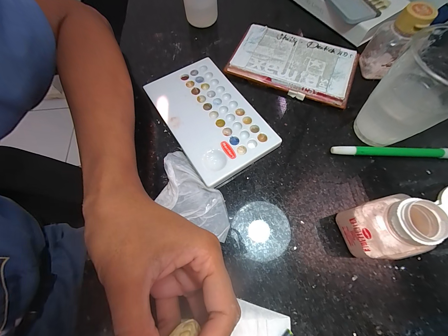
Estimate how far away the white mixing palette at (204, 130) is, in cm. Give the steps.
Edge pixels: (177, 70), (244, 169)
Physical size ≈ 13.8 cm
Size in pixels = √((244 - 177)² + (169 - 70)²) = 120 px
Focal length ≈ 200 px
Depth = focal length · physical size / size in pixels = 200 · 13.8 / 120 = 23.0 cm
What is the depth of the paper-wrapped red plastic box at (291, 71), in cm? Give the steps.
Edge pixels: (235, 49), (352, 82)
Physical size ≈ 15.6 cm
Size in pixels = √((352 - 235)² + (82 - 49)²) = 122 px
Depth = focal length · physical size / size in pixels = 200 · 15.6 / 122 = 25.6 cm
